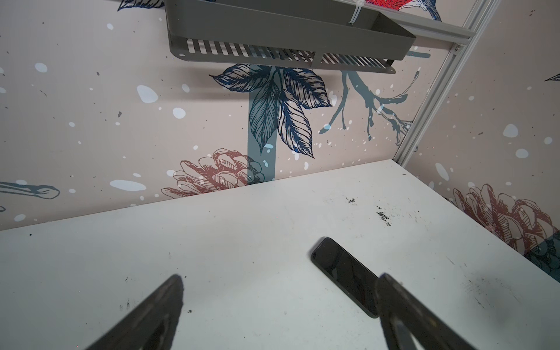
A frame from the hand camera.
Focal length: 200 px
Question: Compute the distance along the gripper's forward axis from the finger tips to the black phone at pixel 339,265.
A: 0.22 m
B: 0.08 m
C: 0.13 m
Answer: A

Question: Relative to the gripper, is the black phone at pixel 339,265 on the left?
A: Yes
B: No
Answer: B

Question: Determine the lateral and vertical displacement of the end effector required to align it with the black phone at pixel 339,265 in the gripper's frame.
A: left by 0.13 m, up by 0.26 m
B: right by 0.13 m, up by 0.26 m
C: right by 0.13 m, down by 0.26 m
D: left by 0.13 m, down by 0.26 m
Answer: C

